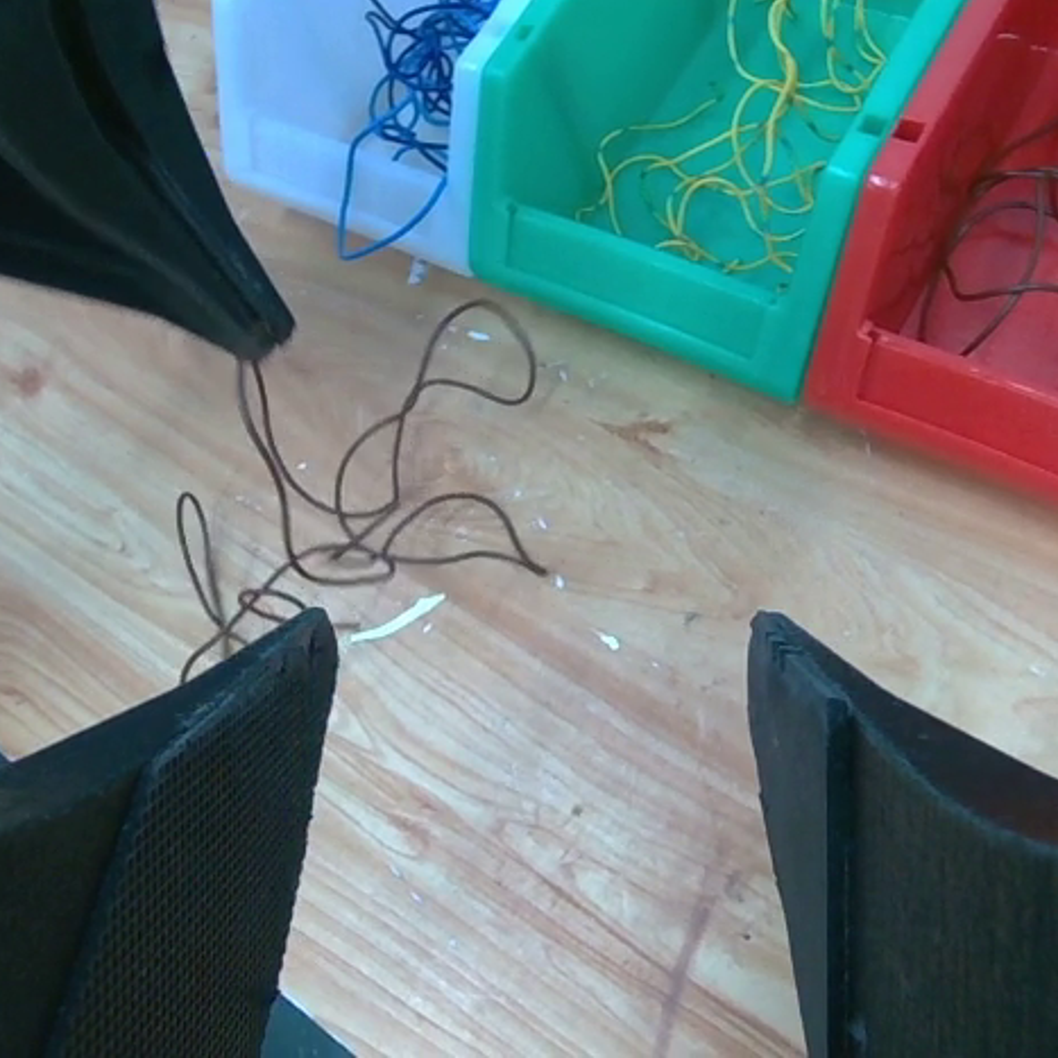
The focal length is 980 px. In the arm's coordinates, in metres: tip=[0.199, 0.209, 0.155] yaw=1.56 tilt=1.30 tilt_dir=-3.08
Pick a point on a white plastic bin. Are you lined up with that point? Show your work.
White plastic bin: pixel (300, 66)
Where the gripper would land if lowered straight down: (684, 779)
Error right in the picture ≈ -0.131 m
Error up in the picture ≈ 0.262 m
Picture right, in the arm's axes = (cos(yaw), sin(yaw)) = (cos(1.56), sin(1.56)) = (0.011, 1.000)
Picture up, in the arm's axes = (-sin(yaw), cos(yaw)) = (-1.000, 0.011)
Move = error right × picture right + error up × picture up = -0.131 × (0.011, 1.000) + 0.262 × (-1.000, 0.011) = (-0.263, -0.128) m
Goal = tip + move = (0.199, 0.209) + (-0.263, -0.128) = (-0.064, 0.081) m
Length of the move = √((-0.263)² + (-0.128)²) = 0.292 m
Lined up (within 0.02 m)? 0.292 ≥ 0.02, so no
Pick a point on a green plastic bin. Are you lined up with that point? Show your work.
Green plastic bin: pixel (608, 62)
Where the gripper would land if lowered straight down: (684, 779)
Error right in the picture ≈ -0.009 m
Error up in the picture ≈ 0.229 m
Picture right, in the arm's axes = (cos(yaw), sin(yaw)) = (cos(1.56), sin(1.56)) = (0.011, 1.000)
Picture up, in the arm's axes = (-sin(yaw), cos(yaw)) = (-1.000, 0.011)
Move = error right × picture right + error up × picture up = -0.009 × (0.011, 1.000) + 0.229 × (-1.000, 0.011) = (-0.229, -0.006) m
Goal = tip + move = (0.199, 0.209) + (-0.229, -0.006) = (-0.030, 0.203) m
Length of the move = √((-0.229)² + (-0.006)²) = 0.229 m
Lined up (within 0.02 m)? 0.229 ≥ 0.02, so no
